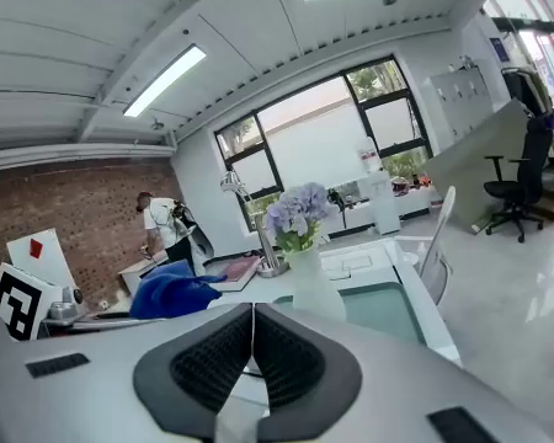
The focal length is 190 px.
Not the pixel distance, the real one: how far is the pot at (312, 277) from the point at (220, 83)?
That's roughly 10.5 ft.
Not the pixel distance, the real one: how far is the point at (417, 118) from the point at (312, 150)?
That's roughly 6.1 ft.
Not the pixel distance, the real one: how far is the point at (304, 95) from the point at (393, 106)?
That's roughly 4.9 ft.
Not the pixel distance, the real one: how far is the point at (405, 204) from the point at (350, 202)?
That's roughly 2.9 ft.
Less than 20 ft from the camera: is that where the point at (393, 106) is? (Y/N)
Y
